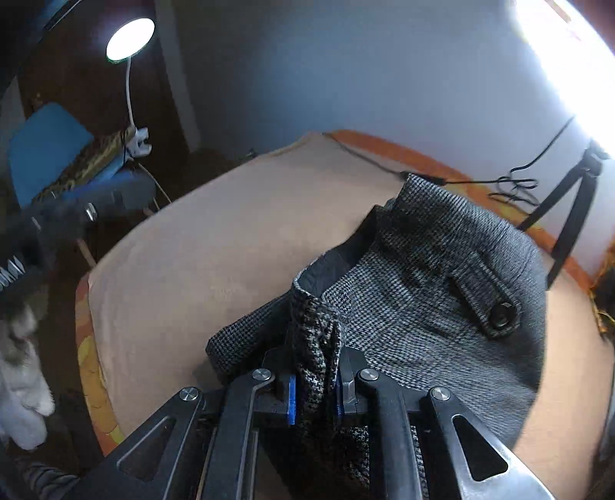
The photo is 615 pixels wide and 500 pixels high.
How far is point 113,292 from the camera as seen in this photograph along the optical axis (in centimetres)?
22.3

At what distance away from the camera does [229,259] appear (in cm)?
21.5

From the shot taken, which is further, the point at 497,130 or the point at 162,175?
the point at 162,175

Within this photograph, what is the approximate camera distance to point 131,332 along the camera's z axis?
18.6 cm

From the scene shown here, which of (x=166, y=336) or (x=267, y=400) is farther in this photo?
(x=166, y=336)

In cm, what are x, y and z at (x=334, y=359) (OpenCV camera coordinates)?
(0.9, 3.5, 7.8)

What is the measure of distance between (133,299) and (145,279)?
0.088 ft

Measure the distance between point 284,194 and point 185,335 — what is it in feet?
0.573

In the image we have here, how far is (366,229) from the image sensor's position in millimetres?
179

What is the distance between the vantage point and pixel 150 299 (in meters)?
0.206

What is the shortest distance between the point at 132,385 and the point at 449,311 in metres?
0.275

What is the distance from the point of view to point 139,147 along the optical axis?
432 mm

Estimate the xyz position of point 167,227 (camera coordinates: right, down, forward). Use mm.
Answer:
(-181, -39, 266)

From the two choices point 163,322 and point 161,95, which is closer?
point 163,322

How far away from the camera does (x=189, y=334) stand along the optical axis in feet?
0.584

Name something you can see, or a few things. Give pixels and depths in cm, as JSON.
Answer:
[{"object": "beige bed cover", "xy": [215, 246], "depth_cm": 22.9}, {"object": "grey houndstooth pants", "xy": [423, 292], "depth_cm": 15.1}]

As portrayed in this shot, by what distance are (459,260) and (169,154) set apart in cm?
141.1

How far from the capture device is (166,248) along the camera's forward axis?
243 millimetres
